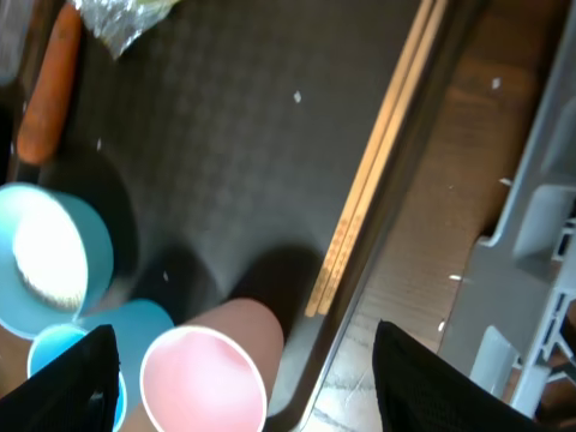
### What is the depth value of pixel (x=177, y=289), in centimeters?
About 30.1 centimeters from the camera.

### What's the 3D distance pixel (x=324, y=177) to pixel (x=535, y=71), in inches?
5.3 inches or so.

